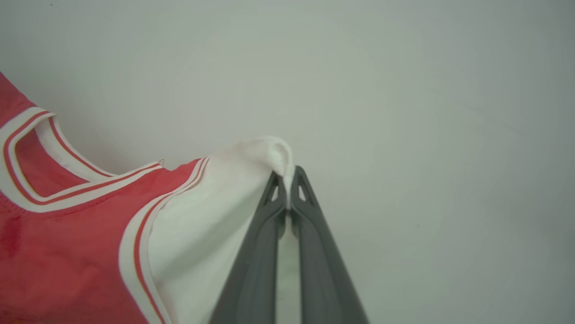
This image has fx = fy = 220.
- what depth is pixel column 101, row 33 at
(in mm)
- Its depth is about 267 mm.
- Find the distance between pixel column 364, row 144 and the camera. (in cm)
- It's roughly 27.4 cm from the lens.
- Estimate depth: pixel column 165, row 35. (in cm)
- 27.3 cm.
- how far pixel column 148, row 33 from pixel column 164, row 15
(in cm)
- They're about 3.0 cm apart.
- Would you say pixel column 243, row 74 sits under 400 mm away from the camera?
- Yes.
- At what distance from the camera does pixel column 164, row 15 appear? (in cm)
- About 26.5 cm from the camera.
